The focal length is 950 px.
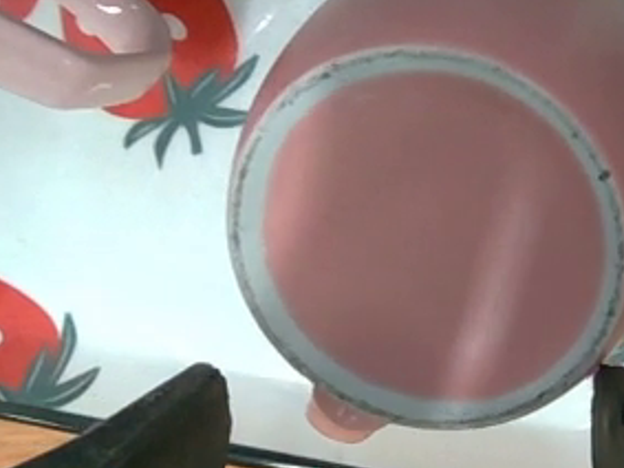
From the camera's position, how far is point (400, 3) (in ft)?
0.430

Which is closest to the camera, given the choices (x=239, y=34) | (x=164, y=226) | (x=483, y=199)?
(x=483, y=199)

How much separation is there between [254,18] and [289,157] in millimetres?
113

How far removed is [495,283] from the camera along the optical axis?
0.127 metres

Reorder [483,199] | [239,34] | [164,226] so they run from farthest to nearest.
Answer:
[164,226] > [239,34] > [483,199]

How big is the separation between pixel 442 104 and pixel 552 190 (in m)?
0.018

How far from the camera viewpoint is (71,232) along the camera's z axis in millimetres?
274

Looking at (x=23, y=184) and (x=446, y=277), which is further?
(x=23, y=184)

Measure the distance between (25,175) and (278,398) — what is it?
0.092 metres

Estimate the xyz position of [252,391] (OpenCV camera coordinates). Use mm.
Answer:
(-15, 44, 270)

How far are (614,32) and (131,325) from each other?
7.08 inches

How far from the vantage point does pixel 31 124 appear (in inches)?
10.49

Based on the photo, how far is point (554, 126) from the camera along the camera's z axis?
11.8 cm

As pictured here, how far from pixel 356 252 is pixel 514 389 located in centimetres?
3.0

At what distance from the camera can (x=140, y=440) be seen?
110 mm

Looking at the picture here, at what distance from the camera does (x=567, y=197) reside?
0.396 feet

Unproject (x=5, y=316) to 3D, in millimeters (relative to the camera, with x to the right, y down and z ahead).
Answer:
(-87, 24, 290)

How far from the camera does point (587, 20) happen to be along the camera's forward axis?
132mm

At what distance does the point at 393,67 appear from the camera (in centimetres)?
12.4

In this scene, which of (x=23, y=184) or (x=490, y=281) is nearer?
(x=490, y=281)

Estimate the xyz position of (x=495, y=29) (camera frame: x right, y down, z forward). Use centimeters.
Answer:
(2.4, -2.7, 12.3)

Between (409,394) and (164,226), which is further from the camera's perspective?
(164,226)
